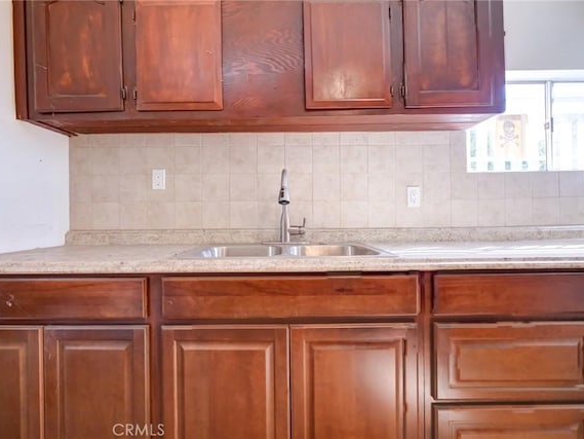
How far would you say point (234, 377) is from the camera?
1170 mm

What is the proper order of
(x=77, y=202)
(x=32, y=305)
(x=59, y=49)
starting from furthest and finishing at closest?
(x=77, y=202) > (x=59, y=49) > (x=32, y=305)

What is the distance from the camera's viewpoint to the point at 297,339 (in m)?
1.18

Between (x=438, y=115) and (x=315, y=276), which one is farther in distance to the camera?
(x=438, y=115)

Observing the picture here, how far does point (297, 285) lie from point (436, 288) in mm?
455

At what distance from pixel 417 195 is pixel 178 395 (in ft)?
4.63

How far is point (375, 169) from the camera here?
1.86 meters

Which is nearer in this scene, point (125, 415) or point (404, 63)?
point (125, 415)

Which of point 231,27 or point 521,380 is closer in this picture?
point 521,380

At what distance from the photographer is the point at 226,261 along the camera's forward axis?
3.87ft

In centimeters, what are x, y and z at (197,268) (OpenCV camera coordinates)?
(-31, 16, 116)

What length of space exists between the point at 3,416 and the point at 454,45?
213cm

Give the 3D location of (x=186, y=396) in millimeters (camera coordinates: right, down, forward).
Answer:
(-347, 578, 1170)

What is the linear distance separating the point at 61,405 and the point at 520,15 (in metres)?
2.60

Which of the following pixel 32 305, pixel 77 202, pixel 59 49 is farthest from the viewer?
pixel 77 202

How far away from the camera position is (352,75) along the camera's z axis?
1.48 m

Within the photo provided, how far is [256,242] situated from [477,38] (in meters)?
1.31

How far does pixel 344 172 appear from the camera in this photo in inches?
72.9

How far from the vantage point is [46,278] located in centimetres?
116

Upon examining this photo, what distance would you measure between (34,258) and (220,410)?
83 centimetres

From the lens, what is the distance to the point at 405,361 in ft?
3.88

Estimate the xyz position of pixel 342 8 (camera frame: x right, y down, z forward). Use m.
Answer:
(0.20, -0.85, 1.47)

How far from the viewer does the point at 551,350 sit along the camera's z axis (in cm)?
119
